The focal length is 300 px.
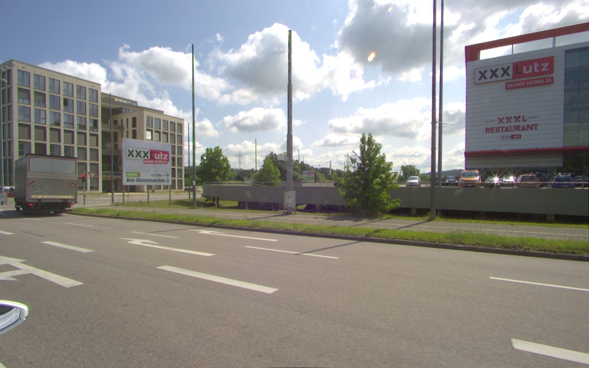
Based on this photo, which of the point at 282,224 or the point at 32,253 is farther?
the point at 282,224

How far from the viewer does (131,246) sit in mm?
8565

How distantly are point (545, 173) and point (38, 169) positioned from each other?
74036 mm

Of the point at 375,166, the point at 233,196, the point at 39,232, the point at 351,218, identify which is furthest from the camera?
the point at 233,196

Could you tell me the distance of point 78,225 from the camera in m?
13.6

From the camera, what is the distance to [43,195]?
726 inches

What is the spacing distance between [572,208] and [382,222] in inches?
407

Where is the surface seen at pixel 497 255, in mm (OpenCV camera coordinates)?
(5013, 1573, 7461)

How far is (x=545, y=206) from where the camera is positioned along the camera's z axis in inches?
611

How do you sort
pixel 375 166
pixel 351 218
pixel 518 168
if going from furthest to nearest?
pixel 518 168, pixel 375 166, pixel 351 218

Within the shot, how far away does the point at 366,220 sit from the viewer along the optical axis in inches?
537

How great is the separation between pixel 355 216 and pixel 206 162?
3278cm

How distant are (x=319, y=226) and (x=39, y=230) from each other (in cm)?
1091

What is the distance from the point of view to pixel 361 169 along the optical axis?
1598 centimetres

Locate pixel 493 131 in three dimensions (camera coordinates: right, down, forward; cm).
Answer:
(3998, -1130, 6055)

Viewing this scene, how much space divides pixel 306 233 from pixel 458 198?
37.6ft

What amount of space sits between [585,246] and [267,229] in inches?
359

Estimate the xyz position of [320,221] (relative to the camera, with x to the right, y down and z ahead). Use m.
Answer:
(1.06, 1.27, 12.60)

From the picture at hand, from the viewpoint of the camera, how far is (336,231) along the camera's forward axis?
10484 millimetres

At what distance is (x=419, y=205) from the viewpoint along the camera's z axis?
18.6 metres

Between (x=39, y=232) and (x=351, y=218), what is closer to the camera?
(x=39, y=232)

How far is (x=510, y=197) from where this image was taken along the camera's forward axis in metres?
16.3

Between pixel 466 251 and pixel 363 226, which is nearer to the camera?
pixel 466 251
